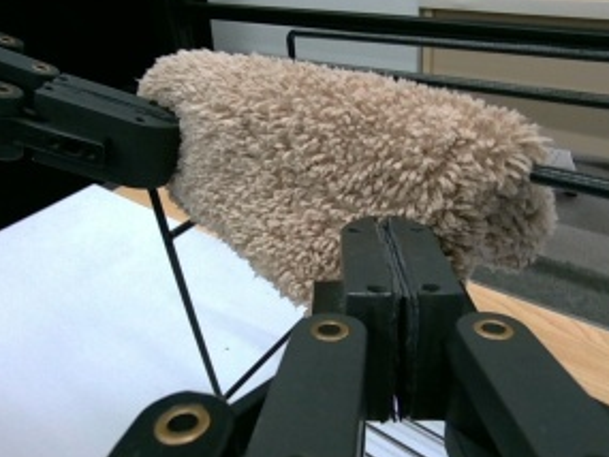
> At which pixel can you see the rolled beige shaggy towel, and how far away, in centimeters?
(338, 150), 12.3 centimeters
